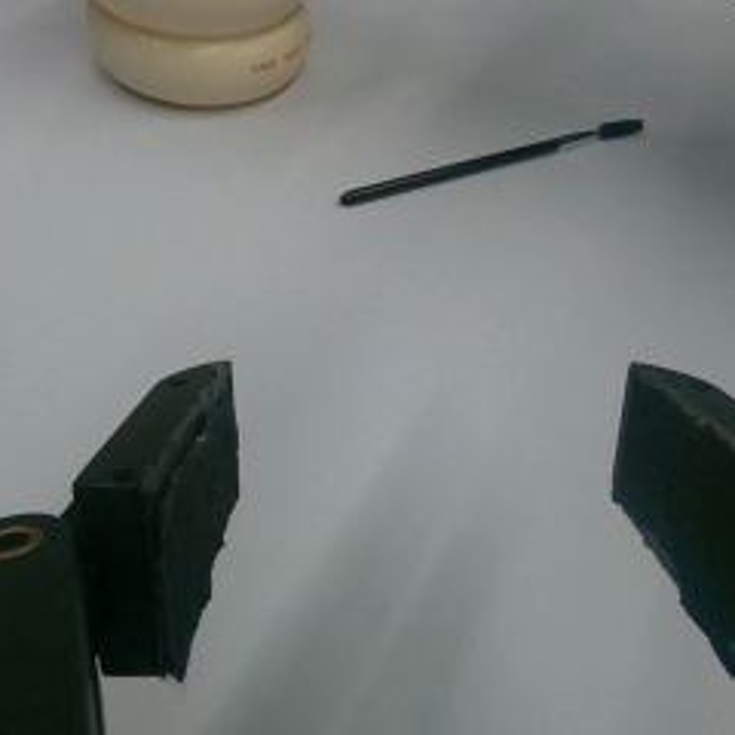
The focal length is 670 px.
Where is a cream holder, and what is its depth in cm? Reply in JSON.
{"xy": [197, 68], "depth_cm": 28.1}
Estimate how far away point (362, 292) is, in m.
0.24
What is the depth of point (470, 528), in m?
0.19
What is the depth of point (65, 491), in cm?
18.6
